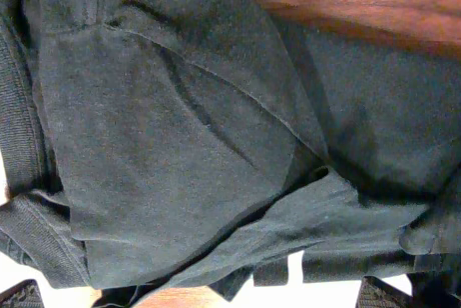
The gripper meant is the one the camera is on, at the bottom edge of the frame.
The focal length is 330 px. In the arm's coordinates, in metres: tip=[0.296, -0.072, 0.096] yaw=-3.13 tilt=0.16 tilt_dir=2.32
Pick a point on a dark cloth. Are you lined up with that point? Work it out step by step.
Dark cloth: pixel (225, 139)
Where the gripper would land: (185, 172)
Gap right in the picture: about 0.018 m
Gap up in the picture: about 0.016 m
Picture right, in the arm's axes = (cos(yaw), sin(yaw)) = (cos(-3.13), sin(-3.13)) = (-1.000, -0.012)
Picture up, in the arm's axes = (-sin(yaw), cos(yaw)) = (0.012, -1.000)
Move = gap right * picture right + gap up * picture up = 0.018 * (-1.000, -0.012) + 0.016 * (0.012, -1.000) = (-0.018, -0.016) m
New position = tip + move = (0.296, -0.072) + (-0.018, -0.016) = (0.278, -0.088) m
Distance to move = sqrt((-0.018)^2 + (-0.016)^2) = 0.024 m
Lined up (within 0.02 m)? 0.024 >= 0.02, so no
